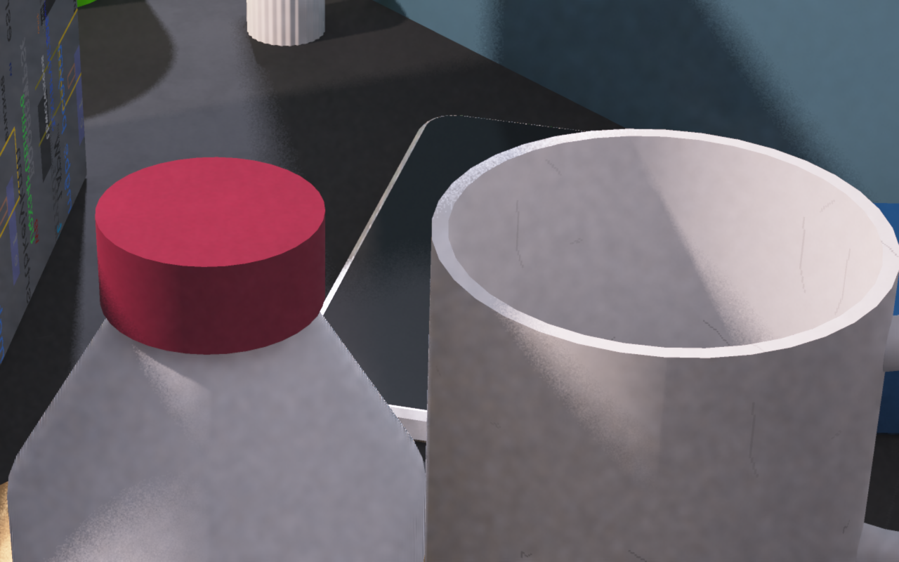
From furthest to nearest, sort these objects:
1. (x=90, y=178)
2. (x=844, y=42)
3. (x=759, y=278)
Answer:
(x=90, y=178) → (x=844, y=42) → (x=759, y=278)

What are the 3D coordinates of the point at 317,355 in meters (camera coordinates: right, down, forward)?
(-0.018, 0.010, 0.317)

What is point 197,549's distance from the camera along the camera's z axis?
30.8 centimetres

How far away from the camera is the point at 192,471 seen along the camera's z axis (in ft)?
1.010

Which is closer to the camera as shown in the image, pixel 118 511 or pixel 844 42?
pixel 118 511

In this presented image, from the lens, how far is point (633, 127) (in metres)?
0.646

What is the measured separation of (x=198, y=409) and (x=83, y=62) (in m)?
0.383

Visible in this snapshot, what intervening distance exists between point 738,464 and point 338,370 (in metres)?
0.108

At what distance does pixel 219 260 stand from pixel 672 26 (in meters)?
0.339

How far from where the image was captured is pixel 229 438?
308 millimetres

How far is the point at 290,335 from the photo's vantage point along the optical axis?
0.309m

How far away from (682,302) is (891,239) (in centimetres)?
6.2

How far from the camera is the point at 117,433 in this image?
0.311 m

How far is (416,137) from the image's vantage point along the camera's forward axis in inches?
24.56

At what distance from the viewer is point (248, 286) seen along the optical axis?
30.1cm

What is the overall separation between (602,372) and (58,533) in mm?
114

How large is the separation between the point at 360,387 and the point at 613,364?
8.1 centimetres

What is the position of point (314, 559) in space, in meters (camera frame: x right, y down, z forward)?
(-0.018, 0.036, 0.312)

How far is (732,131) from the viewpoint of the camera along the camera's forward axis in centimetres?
61.7

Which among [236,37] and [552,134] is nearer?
[552,134]

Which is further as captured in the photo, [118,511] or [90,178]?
[90,178]

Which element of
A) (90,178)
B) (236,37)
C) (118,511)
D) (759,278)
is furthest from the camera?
(236,37)

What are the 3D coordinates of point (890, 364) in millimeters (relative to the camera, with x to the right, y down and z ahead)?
(79, 15, 425)
